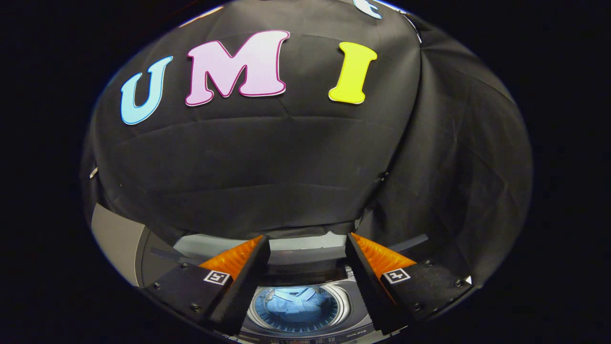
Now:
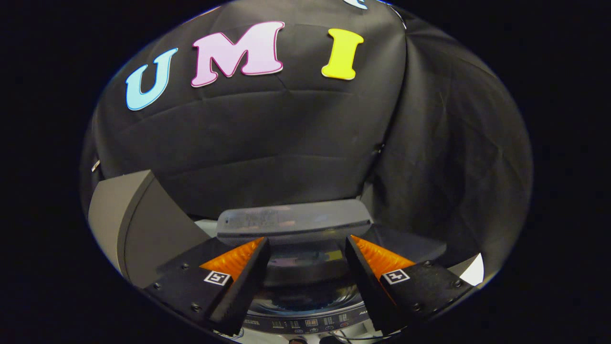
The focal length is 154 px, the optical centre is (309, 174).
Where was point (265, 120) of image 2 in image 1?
[265, 148]
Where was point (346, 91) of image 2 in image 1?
[353, 117]
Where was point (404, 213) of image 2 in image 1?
[402, 241]
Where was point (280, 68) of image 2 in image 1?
[283, 89]
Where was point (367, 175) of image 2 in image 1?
[368, 202]
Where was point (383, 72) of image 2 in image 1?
[394, 96]
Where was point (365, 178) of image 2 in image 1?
[365, 205]
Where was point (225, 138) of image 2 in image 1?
[222, 164]
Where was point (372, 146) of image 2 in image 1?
[376, 175]
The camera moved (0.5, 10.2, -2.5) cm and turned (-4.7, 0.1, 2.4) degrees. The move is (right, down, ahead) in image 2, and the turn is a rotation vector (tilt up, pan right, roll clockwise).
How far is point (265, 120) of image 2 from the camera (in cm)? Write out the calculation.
In image 1: (265, 148)
Lens distortion: too large to triangulate
Estimated depth ≈ 59.4 cm
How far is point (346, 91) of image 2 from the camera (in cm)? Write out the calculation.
In image 1: (353, 117)
Lens distortion: too large to triangulate
Estimated depth ≈ 57.2 cm
